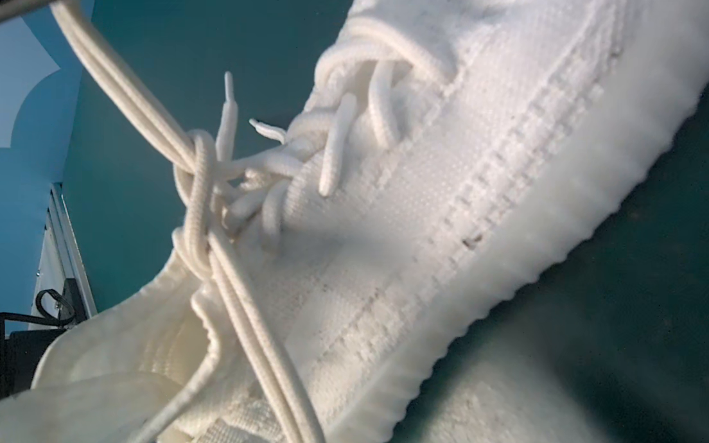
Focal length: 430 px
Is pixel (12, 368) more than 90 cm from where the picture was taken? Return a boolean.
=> False
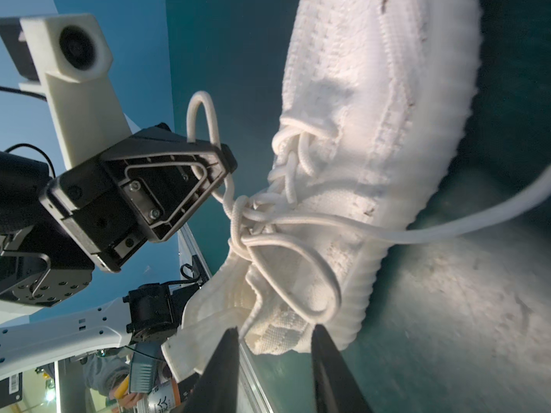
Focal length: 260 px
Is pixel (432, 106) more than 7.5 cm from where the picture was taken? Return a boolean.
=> True
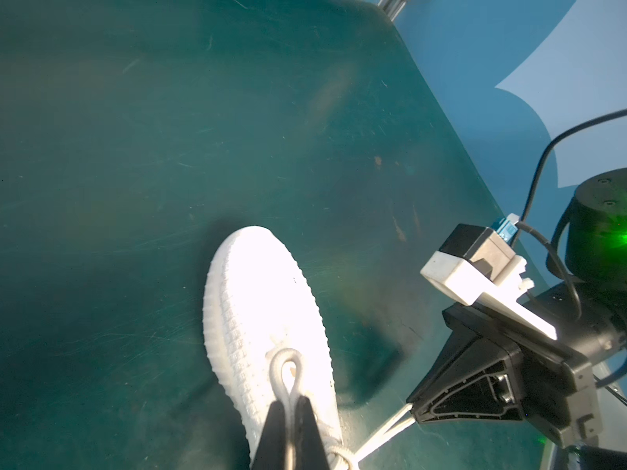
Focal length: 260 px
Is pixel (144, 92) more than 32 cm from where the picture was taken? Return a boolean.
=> False
